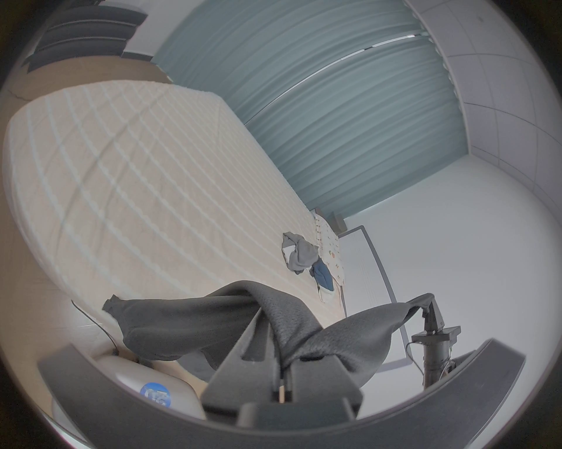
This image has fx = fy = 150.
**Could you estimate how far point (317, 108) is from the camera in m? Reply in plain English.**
Approximately 1.26 metres.

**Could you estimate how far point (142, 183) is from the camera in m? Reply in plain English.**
Approximately 0.31 metres.

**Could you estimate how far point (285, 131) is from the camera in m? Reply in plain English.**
Approximately 1.43 metres.

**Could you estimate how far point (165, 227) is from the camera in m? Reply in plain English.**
Approximately 0.33 metres.

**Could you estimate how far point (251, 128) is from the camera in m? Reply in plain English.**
Approximately 1.43 metres.

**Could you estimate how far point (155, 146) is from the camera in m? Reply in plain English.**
Approximately 0.37 metres.

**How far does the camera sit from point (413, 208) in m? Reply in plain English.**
Around 1.38 metres.

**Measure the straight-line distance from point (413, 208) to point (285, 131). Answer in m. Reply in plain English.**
Somewhere around 1.67 metres.

